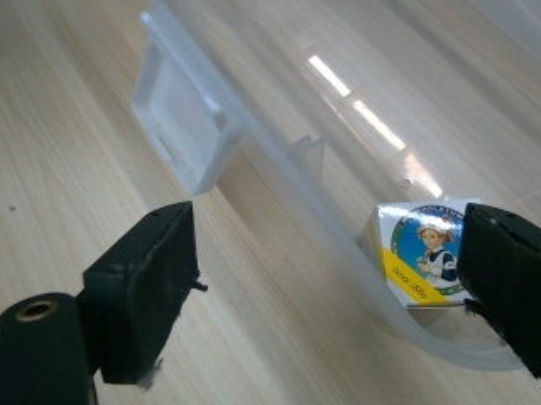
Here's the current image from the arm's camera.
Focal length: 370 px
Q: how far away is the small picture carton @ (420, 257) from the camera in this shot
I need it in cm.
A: about 14.5 centimetres
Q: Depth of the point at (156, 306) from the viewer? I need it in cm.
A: about 7.4 centimetres
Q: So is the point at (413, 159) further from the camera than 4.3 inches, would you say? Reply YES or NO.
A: YES
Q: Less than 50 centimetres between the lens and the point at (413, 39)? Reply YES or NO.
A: YES
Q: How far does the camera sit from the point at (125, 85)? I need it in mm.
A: about 272 millimetres
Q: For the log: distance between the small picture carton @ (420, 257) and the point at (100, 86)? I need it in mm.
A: about 247 millimetres
